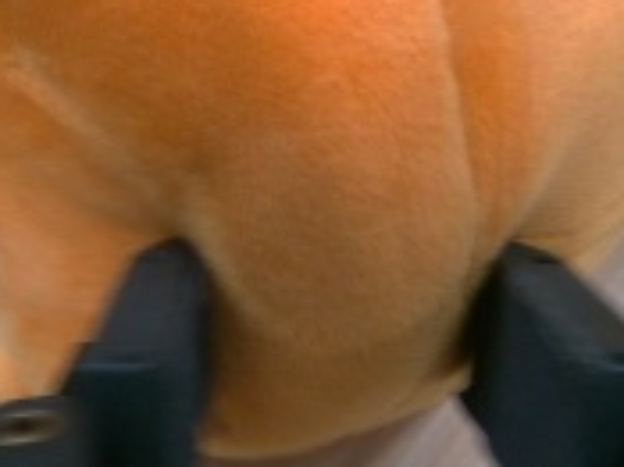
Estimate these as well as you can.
So is the orange plush toy @ (304, 69) further from the camera than 1 inch, would you say? (yes/no) -> yes
So is point (240, 354) further from the camera than 1.6 inches, would you say? (yes/no) -> yes
So is point (212, 247) further from the camera than 6 inches, would you say? (yes/no) -> no
